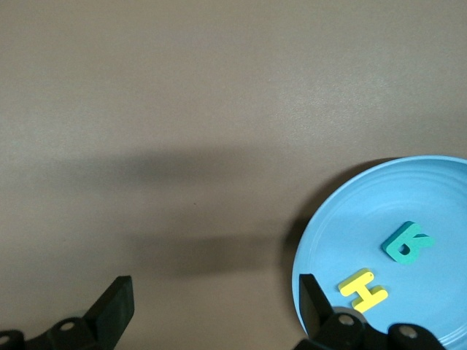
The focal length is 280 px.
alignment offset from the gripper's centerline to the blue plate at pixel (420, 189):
Right by 0.16 m / up by 0.04 m.
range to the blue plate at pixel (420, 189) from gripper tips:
0.18 m.
